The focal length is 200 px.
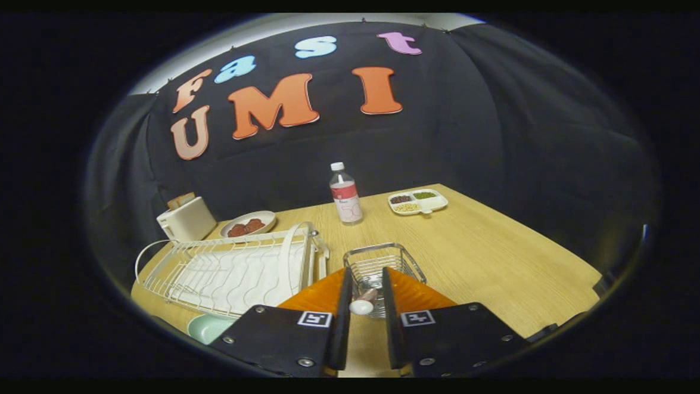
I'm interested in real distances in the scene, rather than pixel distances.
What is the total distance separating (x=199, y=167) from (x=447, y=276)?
0.949 m

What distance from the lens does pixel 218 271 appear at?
33.1cm

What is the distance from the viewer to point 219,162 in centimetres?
65.5

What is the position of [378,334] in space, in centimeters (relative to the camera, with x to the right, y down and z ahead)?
(3.0, 18.3, 17.2)

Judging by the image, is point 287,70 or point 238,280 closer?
point 238,280

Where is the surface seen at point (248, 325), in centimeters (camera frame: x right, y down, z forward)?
(-4.9, 6.7, 6.2)

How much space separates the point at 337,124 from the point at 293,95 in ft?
0.684

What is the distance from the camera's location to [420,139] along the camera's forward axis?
2.172 feet

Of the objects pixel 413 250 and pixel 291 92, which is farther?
pixel 291 92

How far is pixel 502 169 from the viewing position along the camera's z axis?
2.193ft

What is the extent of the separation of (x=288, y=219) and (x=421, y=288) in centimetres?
57.1

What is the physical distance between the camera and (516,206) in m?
0.636

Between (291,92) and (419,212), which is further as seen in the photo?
(291,92)

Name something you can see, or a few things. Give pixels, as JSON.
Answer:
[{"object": "white toaster", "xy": [186, 218]}, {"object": "spoon", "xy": [363, 304]}, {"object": "wire basket", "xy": [385, 260]}, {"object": "pale green plate", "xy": [208, 328]}, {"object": "white wire dish rack", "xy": [230, 273]}, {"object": "water bottle", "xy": [345, 194]}]

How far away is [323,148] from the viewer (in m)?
0.662

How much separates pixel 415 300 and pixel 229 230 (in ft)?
2.051

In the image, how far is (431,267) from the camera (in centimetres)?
27.4

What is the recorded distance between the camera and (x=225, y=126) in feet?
1.992
